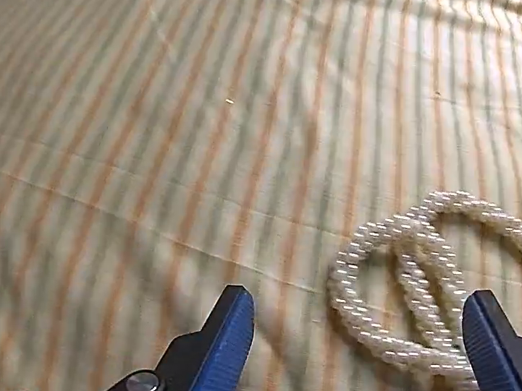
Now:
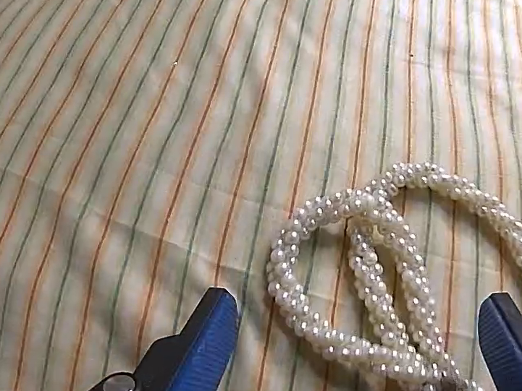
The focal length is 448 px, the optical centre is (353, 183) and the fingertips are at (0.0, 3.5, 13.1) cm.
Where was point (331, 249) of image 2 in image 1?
[382, 268]
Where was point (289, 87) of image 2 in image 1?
[335, 124]
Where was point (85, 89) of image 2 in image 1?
[144, 123]
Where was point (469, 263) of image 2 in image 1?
[497, 276]
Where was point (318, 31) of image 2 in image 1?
[355, 71]
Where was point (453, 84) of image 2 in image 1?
[475, 118]
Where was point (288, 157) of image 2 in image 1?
[340, 188]
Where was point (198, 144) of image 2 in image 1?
[258, 177]
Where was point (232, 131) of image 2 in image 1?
[288, 165]
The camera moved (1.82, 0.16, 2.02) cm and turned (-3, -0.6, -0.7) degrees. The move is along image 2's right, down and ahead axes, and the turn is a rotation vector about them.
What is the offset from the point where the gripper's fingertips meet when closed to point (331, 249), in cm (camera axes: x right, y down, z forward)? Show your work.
In image 1: (382, 268)
Lens distortion: small
Corrected for the turn = (382, 268) rotated by (3, 0.6, 0.7) degrees = (386, 244)
Parallax in x = 386 − 331 = 55 px
Pixels from centre = 386 − 353 = 33 px
Depth = (focal length × move right − pixels from centre × move ahead) ÷ parallax = (448 × 1.82 − 33 × 2.02) ÷ 55 = (815.36 − 66.66) ÷ 55 = 748.7 ÷ 55 = 13.6 cm
Right of the camera = (x − centre x) × depth ÷ focal length = (331 − 353) × 13.6 ÷ 448 = -0.7 cm
Down from the camera = (y − centre y) × depth ÷ focal length = (249 − 183) × 13.6 ÷ 448 = 2.0 cm
From the fingertips = (right, down, depth) − fingertips = (-0.7, 2.0, 13.6) − (0.0, 3.5, 13.1) = (-0.7, -1.5, 0.5) cm
Is that point where the fingertips would close? maybe
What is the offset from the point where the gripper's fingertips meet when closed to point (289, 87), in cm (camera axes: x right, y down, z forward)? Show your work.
In image 1: (335, 124)
Lens distortion: small
Corrected for the turn = (335, 124) rotated by (3, 0.6, 0.7) degrees = (340, 100)
Parallax in x = 340 − 289 = 51 px
Pixels from centre = 340 − 353 = -13 px
Depth = (focal length × move right − pixels from centre × move ahead) ÷ parallax = (448 × 1.82 − (-13) × 2.02) ÷ 51 = (815.36 − (-26.26)) ÷ 51 = 841.62 ÷ 51 = 16.5 cm
Right of the camera = (x − centre x) × depth ÷ focal length = (289 − 353) × 16.5 ÷ 448 = -2.4 cm
Down from the camera = (y − centre y) × depth ÷ focal length = (87 − 183) × 16.5 ÷ 448 = -3.5 cm
From the fingertips = (right, down, depth) − fingertips = (-2.4, -3.5, 16.5) − (0.0, 3.5, 13.1) = (-2.4, -7.0, 3.4) cm
Is that point where the fingertips would close? no
